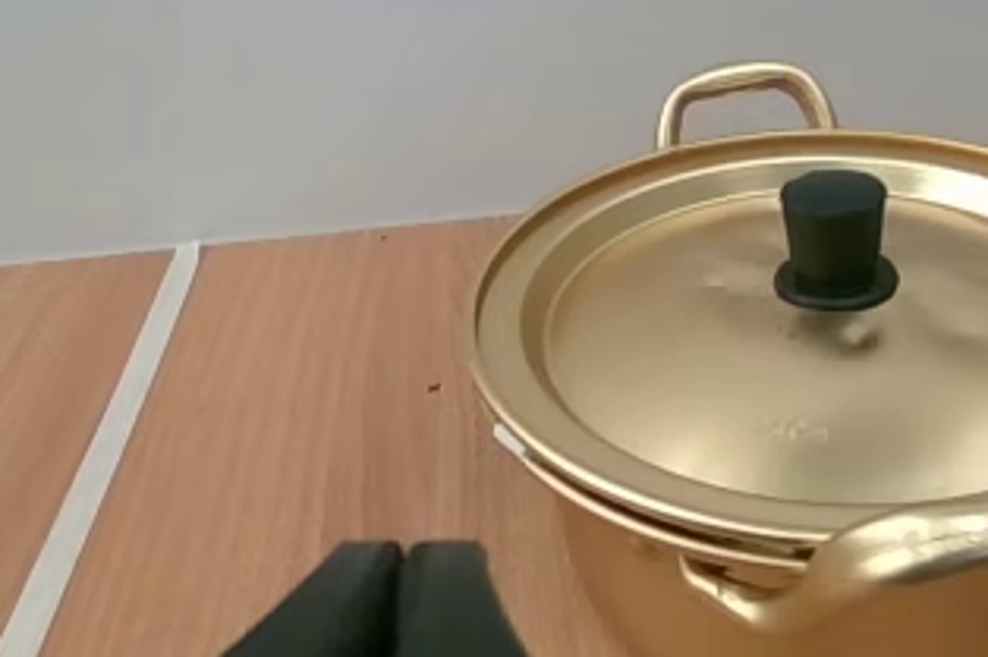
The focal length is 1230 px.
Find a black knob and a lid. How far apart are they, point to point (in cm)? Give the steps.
Black knob: pixel (838, 237), depth ≈ 26.8 cm
Lid: pixel (841, 359), depth ≈ 26.0 cm
Gap in the image plane ≈ 2.7 cm
Depth gap = 26.8 − 26.0 = 0.8 cm
Distance = √(gap in the image plane² + depth gap²) = √(2.7² + 0.8²) = 2.8 cm
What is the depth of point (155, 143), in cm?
48.2
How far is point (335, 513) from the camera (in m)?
0.352
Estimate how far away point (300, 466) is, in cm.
37.4
